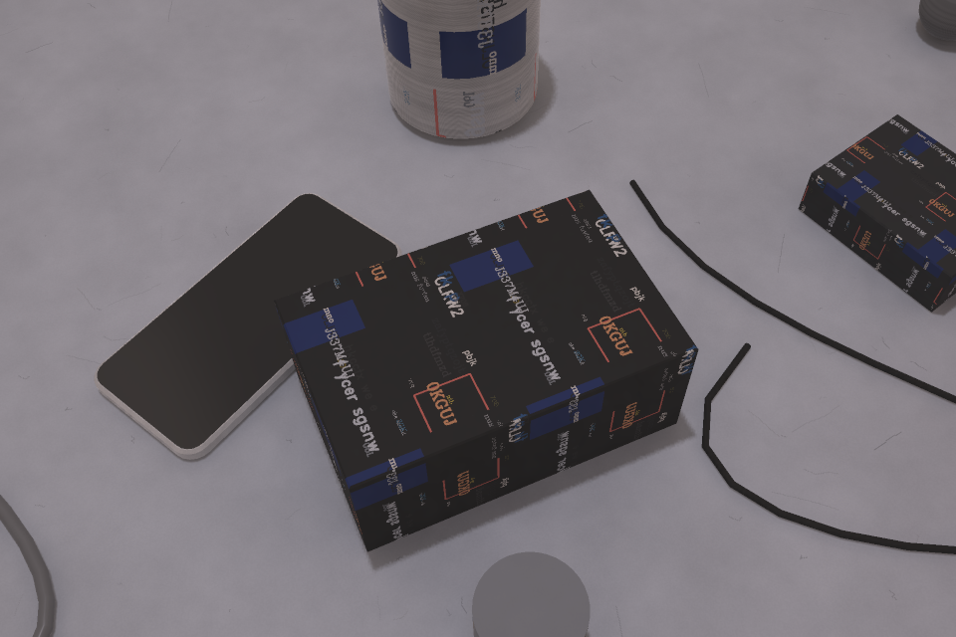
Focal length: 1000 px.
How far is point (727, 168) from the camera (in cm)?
55.9
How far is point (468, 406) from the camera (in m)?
0.400
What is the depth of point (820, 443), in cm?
46.0
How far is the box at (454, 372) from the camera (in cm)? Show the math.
Physical span ≈ 15.5 cm
Edges: (317, 427), (658, 292)
Span in the image = √((658 − 317)² + (427 − 292)²) = 367 px
Distance = focal length × physical span / span in the image = 1000 × 15.5 / 367 = 42.2 cm
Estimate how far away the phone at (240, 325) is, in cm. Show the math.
Physical span ≈ 15.3 cm
Edges: (139, 423), (353, 216)
Span in the image = √((353 − 139)² + (423 − 216)²) = 298 px
Distance = focal length × physical span / span in the image = 1000 × 15.3 / 298 = 51.3 cm
